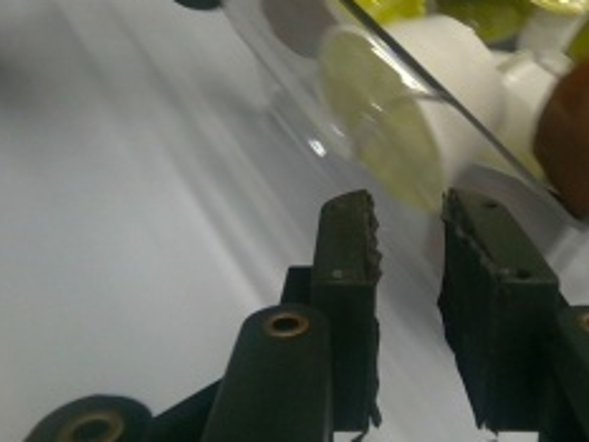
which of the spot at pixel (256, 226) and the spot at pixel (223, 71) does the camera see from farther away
spot at pixel (223, 71)
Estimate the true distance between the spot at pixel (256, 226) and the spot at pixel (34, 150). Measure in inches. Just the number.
4.2
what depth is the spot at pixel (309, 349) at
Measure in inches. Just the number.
2.6
